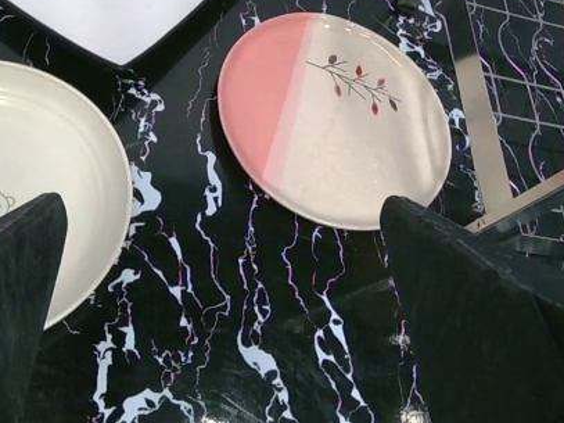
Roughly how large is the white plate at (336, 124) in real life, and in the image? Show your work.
True size ≈ 20.7 cm
Edge pixels: (238, 40), (428, 203)
Size in the image = sqrt((428 - 238)^2 + (203 - 40)^2) = 250 px
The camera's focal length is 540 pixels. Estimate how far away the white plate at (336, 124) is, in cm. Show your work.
Distance from the camera = focal length * true size / size in the image = 540 * 20.7 / 250 = 44.7 cm
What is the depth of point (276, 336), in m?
0.368
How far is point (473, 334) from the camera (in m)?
0.095
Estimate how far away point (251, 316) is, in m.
0.369
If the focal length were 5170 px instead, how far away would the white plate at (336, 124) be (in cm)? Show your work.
Distance from the camera = focal length * true size / size in the image = 5170 * 20.7 / 250 = 428.1 cm
